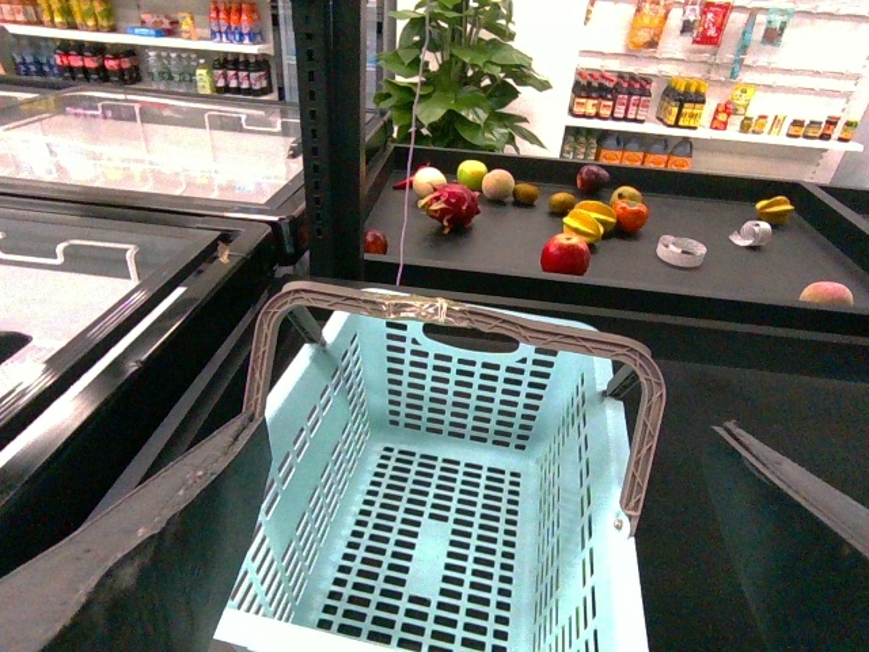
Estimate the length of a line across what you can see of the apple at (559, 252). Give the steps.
Physical size: about 9.4 cm
Edge pixels: (542, 251), (590, 256)
Size in the image = sqrt((590 - 542)^2 + (256 - 251)^2) = 48 px
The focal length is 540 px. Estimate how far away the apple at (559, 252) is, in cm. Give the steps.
Depth = focal length * physical size / size in the image = 540 * 9.4 / 48 = 105.8 cm
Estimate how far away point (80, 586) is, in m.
0.06
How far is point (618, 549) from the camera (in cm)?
36.9
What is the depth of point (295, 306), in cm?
39.5
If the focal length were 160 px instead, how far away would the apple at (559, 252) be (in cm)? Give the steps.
Depth = focal length * physical size / size in the image = 160 * 9.4 / 48 = 31.3 cm
